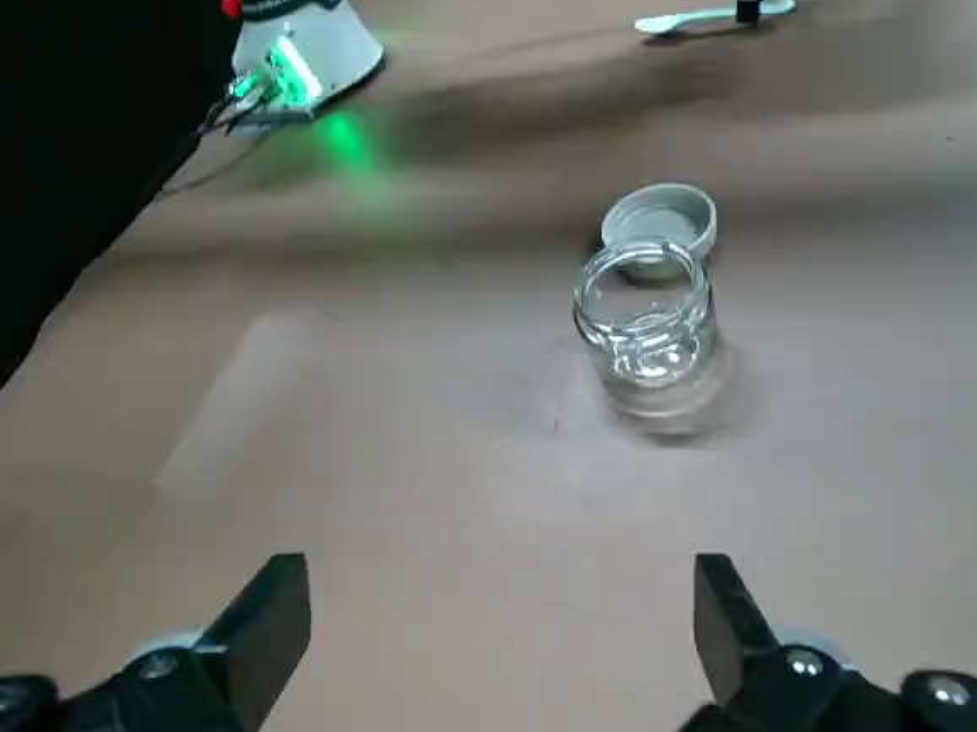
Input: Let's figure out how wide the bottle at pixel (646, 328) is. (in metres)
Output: 0.079 m or so.
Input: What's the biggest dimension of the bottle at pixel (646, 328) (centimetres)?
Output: It's about 13.1 cm long.
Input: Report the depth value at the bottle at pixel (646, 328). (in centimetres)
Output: The bottle at pixel (646, 328) sits about 39.3 cm away.
